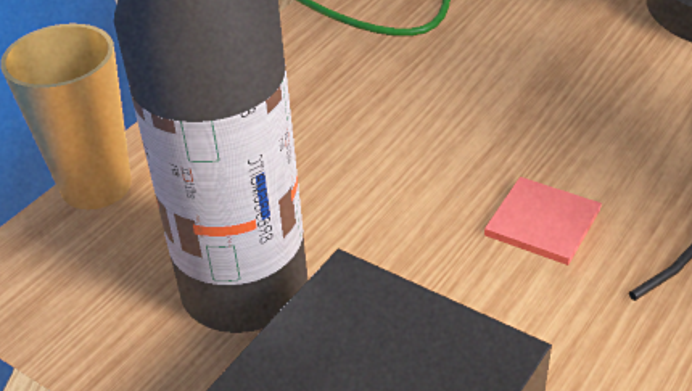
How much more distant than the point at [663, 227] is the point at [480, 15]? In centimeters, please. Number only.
18.3
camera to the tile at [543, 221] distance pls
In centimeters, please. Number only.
59.6
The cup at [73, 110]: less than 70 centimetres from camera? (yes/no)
Yes.
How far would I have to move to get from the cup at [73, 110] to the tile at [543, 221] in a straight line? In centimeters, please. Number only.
28.7
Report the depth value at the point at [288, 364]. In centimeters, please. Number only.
45.4
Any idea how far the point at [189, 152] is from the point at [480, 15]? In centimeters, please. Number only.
38.5
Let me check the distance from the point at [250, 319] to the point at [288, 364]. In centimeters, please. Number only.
9.3
